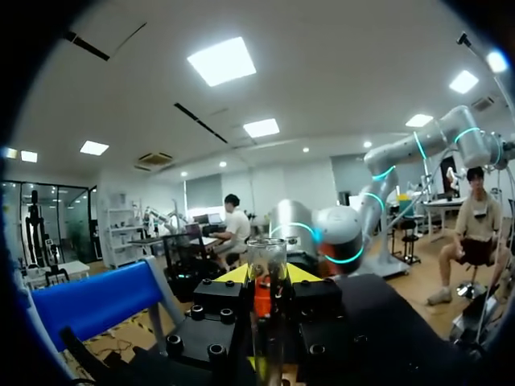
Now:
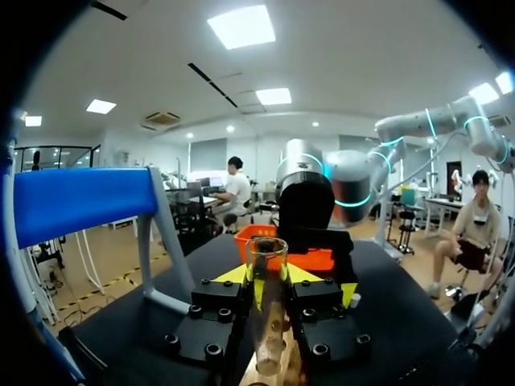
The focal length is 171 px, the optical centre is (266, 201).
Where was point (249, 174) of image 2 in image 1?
[246, 208]
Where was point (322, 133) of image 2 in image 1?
[313, 157]
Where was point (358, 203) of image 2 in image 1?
[352, 258]
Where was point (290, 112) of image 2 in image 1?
[280, 141]
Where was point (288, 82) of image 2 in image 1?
[274, 114]
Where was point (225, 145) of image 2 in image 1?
[220, 181]
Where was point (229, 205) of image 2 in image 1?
[230, 243]
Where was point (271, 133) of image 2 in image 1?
[264, 164]
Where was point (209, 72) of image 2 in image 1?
[196, 111]
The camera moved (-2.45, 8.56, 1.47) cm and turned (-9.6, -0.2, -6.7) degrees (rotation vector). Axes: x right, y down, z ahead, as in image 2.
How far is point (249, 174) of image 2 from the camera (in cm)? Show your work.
Same point in image 1: (246, 208)
Lens distortion: small
Corrected for the turn = (246, 208) rotated by (9.6, 0.2, 6.7) degrees = (247, 177)
Disparity in y = 177 - 174 = 3 px, too small to triangulate
Depth by eye ≈ 544.1 cm
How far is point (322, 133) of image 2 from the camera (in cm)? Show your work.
Same point in image 1: (313, 157)
Lens distortion: too large to triangulate
Depth by eye ≈ 482.8 cm
